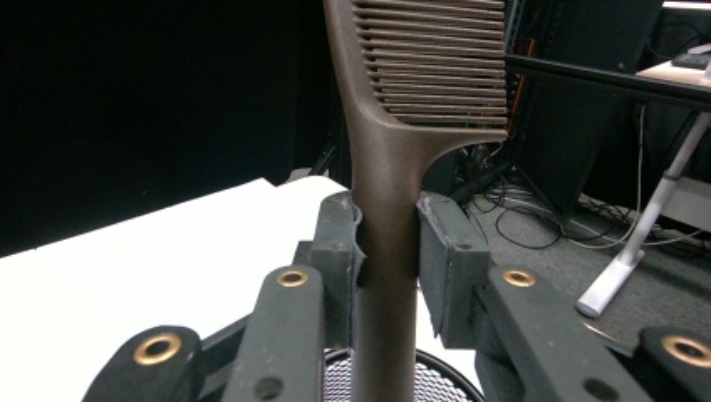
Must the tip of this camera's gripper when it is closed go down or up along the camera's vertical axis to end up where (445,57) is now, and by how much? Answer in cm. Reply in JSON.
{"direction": "up", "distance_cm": 4.6}

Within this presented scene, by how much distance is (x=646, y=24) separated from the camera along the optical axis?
1.041m

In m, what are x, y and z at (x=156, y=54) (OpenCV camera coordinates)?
(-0.374, -0.279, 0.685)

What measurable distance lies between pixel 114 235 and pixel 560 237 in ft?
5.315

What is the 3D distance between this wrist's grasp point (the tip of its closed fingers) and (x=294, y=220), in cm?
31.3

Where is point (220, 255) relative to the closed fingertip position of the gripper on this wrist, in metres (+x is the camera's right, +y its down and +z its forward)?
(-0.139, 0.044, 0.242)

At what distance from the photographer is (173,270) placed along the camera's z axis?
13.08 inches

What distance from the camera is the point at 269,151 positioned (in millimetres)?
1004

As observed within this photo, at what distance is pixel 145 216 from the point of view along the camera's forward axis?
401 mm

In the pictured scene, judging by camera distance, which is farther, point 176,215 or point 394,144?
point 176,215

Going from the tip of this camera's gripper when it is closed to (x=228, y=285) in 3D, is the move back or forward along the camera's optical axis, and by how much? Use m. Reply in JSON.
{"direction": "forward", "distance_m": 0.209}

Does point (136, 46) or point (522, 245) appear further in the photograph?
point (522, 245)

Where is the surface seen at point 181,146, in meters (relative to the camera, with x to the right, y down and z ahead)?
(-0.375, -0.120, 0.791)

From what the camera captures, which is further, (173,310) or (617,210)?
(617,210)

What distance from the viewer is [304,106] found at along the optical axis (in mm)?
1128

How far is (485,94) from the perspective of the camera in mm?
98

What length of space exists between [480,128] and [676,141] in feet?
5.169

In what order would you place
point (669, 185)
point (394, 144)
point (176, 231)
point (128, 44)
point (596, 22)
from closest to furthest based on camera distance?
point (394, 144) < point (176, 231) < point (128, 44) < point (669, 185) < point (596, 22)

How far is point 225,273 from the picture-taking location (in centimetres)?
33.3

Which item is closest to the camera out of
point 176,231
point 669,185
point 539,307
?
point 539,307

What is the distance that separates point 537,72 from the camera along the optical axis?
85.2 cm

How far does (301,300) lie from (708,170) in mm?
1585

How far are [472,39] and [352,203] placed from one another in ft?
0.177

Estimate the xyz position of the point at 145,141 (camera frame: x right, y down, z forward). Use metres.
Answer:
(-0.417, -0.120, 0.723)

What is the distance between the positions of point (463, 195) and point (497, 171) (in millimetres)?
301

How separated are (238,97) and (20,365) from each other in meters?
0.720

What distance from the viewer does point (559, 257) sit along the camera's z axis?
1.417 metres
